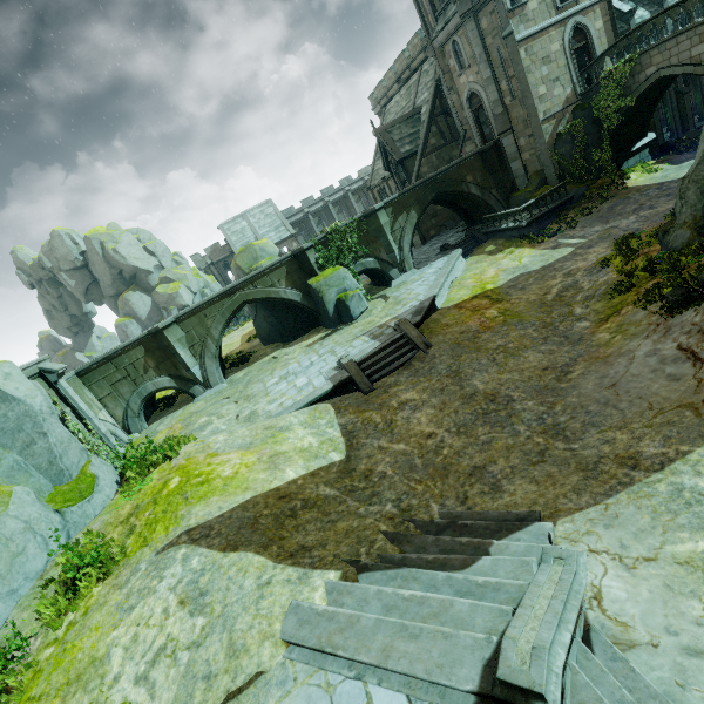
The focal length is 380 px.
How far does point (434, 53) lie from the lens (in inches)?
1039

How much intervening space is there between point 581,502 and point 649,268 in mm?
9239

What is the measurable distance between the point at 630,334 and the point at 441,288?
1055 centimetres

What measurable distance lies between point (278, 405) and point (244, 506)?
6.45 m

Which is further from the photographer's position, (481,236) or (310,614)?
(481,236)

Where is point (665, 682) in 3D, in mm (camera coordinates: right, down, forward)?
(3507, 3683, 4174)

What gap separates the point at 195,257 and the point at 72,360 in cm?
2762

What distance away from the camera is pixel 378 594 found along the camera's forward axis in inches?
245

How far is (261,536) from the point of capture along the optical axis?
27.7 ft

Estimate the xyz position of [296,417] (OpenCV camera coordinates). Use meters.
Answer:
(-2.05, 2.39, 13.95)

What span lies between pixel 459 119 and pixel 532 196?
8.98 meters

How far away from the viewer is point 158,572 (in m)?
8.21

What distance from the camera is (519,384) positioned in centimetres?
1109

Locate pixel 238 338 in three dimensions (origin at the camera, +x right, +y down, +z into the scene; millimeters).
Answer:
(-10757, -1327, 35985)

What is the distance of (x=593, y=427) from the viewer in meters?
8.41

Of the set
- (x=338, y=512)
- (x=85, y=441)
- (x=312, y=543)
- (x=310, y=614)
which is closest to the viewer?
(x=310, y=614)

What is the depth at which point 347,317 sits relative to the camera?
2178 centimetres

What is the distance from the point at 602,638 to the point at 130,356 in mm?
23199

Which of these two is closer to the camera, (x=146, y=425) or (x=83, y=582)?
(x=83, y=582)

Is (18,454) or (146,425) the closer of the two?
(18,454)

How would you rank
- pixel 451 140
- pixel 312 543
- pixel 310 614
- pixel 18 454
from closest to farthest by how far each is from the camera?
pixel 310 614, pixel 312 543, pixel 18 454, pixel 451 140

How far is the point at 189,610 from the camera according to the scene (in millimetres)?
7198

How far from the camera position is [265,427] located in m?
13.7
